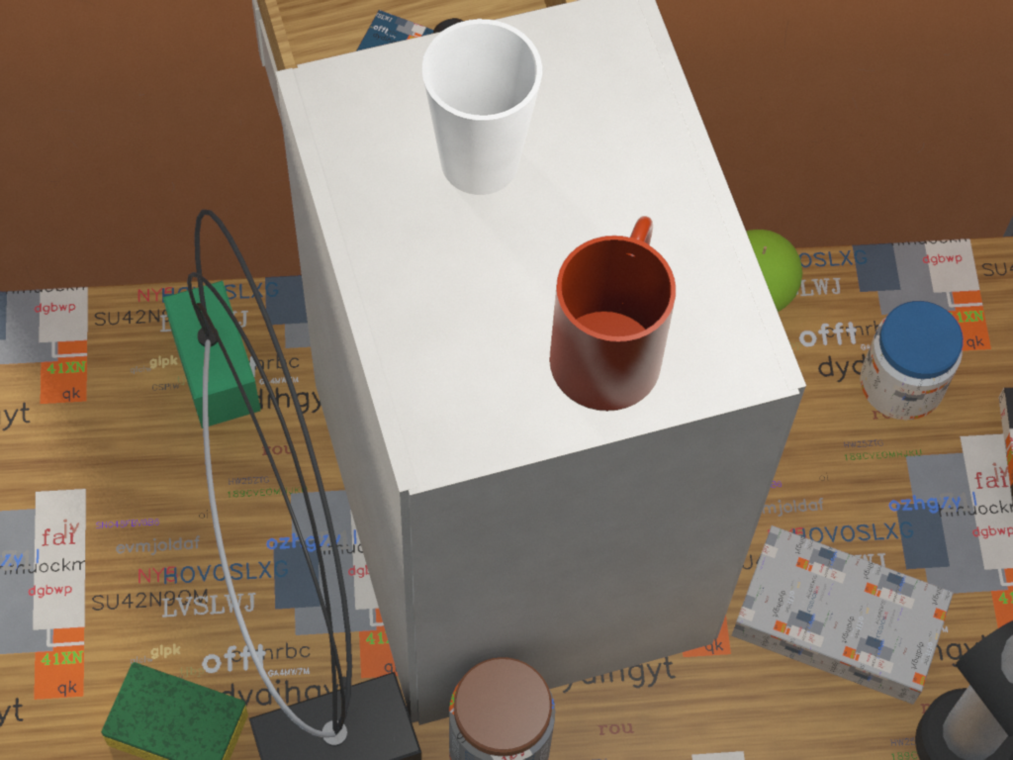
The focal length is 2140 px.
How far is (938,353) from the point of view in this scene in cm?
180.7

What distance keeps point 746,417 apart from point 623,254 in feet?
0.468

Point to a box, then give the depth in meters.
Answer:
(843, 615), 1.764 meters

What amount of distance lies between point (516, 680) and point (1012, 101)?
871mm

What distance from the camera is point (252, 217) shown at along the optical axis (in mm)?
2219

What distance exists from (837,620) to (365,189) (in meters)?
0.605

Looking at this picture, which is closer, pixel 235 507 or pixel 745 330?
pixel 745 330

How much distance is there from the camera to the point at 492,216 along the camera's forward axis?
1400mm

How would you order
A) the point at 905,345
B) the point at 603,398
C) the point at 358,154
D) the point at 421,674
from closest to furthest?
the point at 603,398 < the point at 358,154 < the point at 421,674 < the point at 905,345

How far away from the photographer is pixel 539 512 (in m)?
1.402

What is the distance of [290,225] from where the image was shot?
2240 millimetres

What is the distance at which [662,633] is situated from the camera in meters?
1.722

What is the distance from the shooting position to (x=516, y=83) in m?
1.368

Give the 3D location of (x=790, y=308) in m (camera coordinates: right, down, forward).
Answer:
(0.257, -0.065, 1.930)

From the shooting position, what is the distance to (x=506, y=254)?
4.551ft

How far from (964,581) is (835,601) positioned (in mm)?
128

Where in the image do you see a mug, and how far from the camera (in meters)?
(611, 305), 1.358 meters

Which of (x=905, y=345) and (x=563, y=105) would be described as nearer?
(x=563, y=105)

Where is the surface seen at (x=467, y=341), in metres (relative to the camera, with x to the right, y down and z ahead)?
(-0.025, -0.024, 1.359)
